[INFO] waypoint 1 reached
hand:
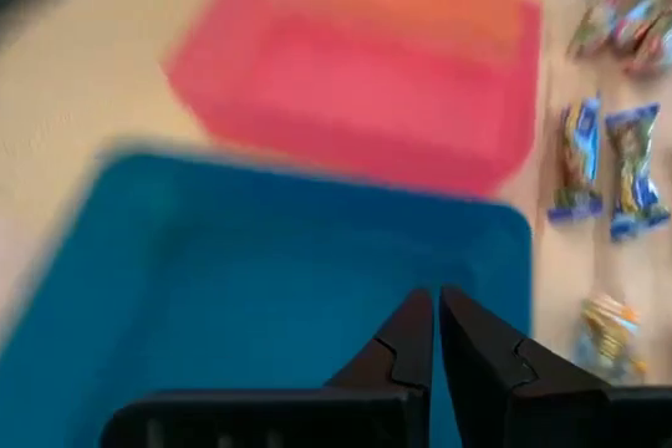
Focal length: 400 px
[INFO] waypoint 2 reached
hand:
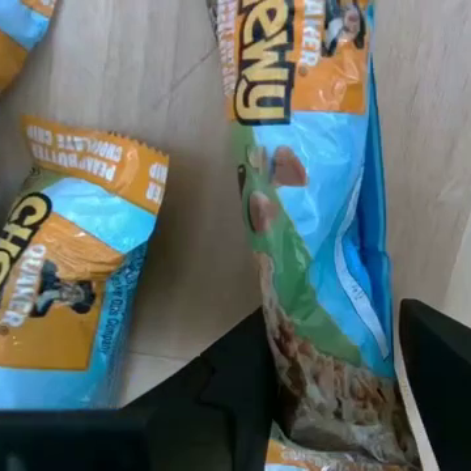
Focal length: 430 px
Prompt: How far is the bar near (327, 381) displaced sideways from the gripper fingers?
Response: left by 0.2 in

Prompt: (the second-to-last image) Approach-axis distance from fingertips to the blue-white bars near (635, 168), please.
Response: 9.2 in

